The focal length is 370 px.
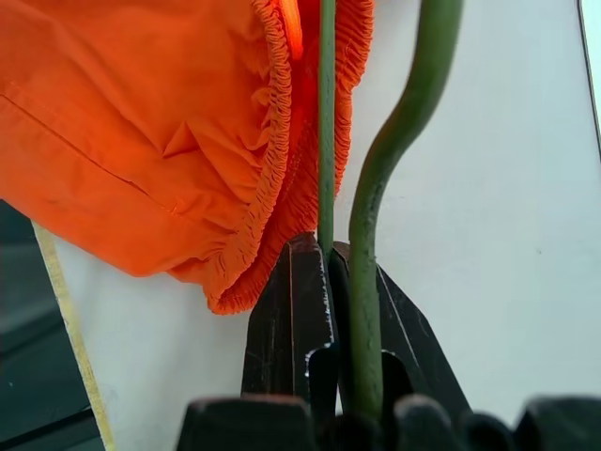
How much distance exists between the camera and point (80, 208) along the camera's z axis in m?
0.182

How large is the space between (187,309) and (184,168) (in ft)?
0.258

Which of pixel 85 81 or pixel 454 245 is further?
pixel 454 245

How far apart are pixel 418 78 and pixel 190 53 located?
170 mm

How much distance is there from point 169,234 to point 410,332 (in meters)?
0.155

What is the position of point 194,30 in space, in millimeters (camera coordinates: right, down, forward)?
(-54, -105, 198)

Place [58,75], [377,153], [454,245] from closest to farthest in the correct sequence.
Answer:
[377,153] < [58,75] < [454,245]

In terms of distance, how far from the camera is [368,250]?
67 mm

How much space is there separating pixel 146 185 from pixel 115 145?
0.026 metres

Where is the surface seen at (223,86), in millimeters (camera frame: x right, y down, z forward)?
(-39, -75, 200)

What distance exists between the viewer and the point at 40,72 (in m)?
0.182

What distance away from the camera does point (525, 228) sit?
27.7cm

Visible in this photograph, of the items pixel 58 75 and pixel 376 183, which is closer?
pixel 376 183

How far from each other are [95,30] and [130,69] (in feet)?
0.082

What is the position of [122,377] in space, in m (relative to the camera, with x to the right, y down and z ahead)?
(-0.095, 0.084, 0.203)

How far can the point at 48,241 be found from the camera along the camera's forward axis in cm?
19.1

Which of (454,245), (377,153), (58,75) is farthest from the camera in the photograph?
(454,245)

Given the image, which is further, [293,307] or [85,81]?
[85,81]

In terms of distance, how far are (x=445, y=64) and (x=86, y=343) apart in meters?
0.212

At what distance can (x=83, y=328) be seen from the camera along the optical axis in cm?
19.6

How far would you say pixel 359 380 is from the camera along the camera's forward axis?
60mm

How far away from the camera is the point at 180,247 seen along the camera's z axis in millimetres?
192

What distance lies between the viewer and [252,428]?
0.045 meters
